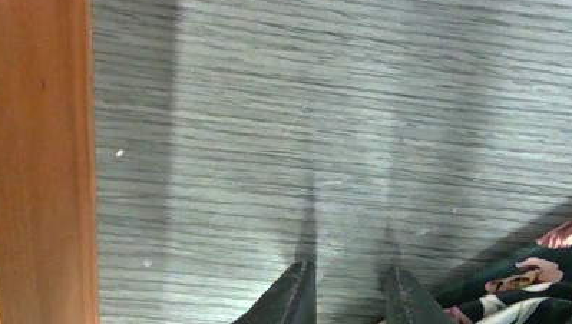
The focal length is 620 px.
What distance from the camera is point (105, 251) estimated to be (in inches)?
5.75

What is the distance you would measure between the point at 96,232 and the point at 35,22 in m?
0.063

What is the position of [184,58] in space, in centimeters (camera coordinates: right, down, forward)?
(-1.9, -1.9, 12.0)

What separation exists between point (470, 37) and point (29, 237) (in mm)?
83

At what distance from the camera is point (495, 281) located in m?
0.137

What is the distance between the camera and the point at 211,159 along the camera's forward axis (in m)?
0.132

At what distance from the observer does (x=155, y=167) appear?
0.134 m

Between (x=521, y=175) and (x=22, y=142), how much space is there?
0.097 meters

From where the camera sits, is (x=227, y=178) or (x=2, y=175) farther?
(x=227, y=178)

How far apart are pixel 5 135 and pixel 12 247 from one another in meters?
0.017

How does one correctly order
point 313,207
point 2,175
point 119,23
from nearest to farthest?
point 2,175 → point 119,23 → point 313,207

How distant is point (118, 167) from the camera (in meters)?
0.134

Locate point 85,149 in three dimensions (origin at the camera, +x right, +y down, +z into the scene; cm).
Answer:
(-3.8, -0.2, 12.4)

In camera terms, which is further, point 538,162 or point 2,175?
point 538,162

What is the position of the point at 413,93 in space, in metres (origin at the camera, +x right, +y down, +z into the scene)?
(0.025, -0.013, 0.122)

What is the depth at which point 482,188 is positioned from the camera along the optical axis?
13.3 cm

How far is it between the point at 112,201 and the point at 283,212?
3.7 cm

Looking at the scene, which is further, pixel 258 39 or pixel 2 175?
pixel 258 39

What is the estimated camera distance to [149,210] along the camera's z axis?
0.140m

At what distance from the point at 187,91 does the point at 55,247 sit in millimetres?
37

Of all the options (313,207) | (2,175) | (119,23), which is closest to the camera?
(2,175)

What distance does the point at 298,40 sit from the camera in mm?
117

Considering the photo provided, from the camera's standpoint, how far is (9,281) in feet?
0.304
